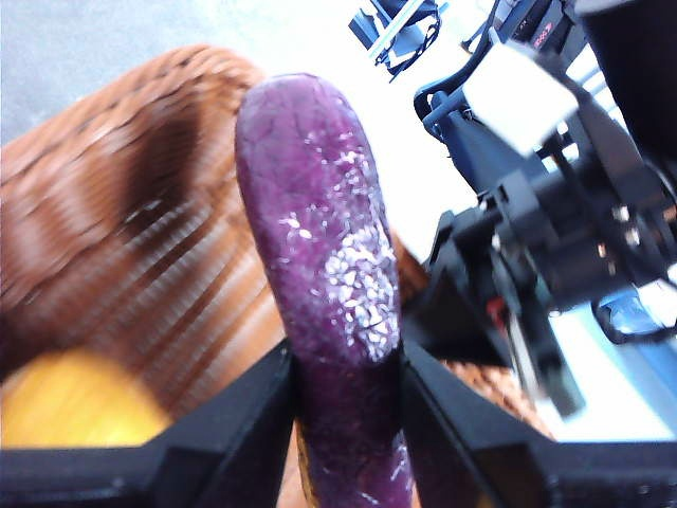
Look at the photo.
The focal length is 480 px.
Verify: point <421, 336> has smaller depth from the camera than the dark purple vegetable at <327, 316>. Reply YES or NO.
NO
Find the distance between point <282, 141> and the camera. I need it in m.
0.095 m
What's the camera's distance to point <371, 153> in m?
0.102 m
More than 0.14 m between the camera and point <222, 393>? Reply YES or NO.
NO
How much distance separates the camera from point <359, 141> in m?
0.099 m
